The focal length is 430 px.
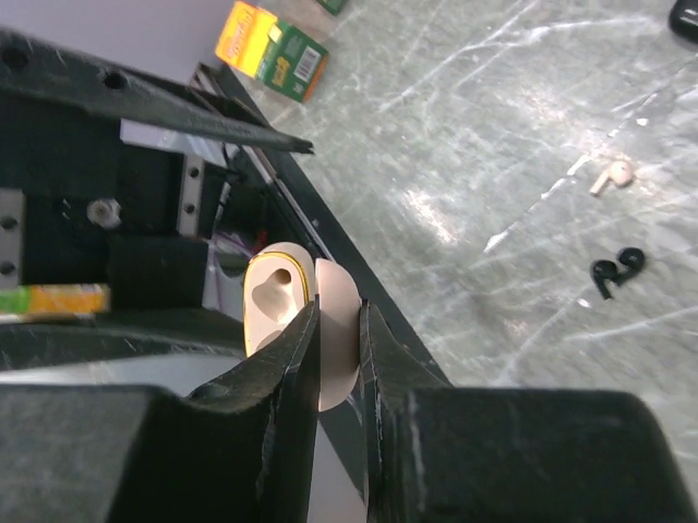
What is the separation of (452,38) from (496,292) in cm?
25.2

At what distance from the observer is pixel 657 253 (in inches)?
12.04

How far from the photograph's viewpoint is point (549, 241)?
0.351m

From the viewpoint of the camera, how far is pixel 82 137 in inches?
7.42

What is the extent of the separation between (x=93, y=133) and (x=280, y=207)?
13.96 inches

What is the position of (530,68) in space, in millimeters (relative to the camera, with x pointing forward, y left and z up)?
(371, -152, 167)

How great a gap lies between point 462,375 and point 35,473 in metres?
0.385

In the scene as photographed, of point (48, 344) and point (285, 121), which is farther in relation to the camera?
point (285, 121)

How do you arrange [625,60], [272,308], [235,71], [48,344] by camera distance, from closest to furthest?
[272,308] < [48,344] < [625,60] < [235,71]

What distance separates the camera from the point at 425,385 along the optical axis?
7.8 cm

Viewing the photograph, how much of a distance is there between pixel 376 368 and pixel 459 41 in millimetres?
413

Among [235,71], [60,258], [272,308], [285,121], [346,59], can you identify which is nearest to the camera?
[272,308]

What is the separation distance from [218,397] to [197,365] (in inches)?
23.71

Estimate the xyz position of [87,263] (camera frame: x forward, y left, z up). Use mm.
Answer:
(212, 134, -2)

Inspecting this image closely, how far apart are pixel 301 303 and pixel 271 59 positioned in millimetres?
418

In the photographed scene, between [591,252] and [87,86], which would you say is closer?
[87,86]

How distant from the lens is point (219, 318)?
217mm

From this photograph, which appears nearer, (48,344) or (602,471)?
(602,471)

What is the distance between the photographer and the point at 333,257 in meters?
0.492

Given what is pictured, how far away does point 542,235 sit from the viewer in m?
0.354

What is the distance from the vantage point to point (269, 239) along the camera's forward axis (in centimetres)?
54.7

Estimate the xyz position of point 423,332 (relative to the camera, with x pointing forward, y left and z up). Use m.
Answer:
(0.413, -0.064, -0.071)

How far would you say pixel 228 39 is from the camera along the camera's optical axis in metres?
0.532
